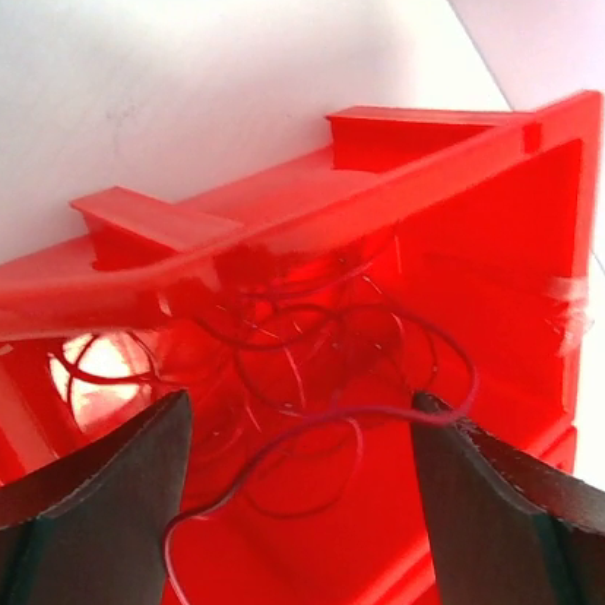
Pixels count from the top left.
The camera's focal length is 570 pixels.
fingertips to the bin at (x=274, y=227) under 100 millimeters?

yep

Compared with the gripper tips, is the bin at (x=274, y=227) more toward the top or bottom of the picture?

top

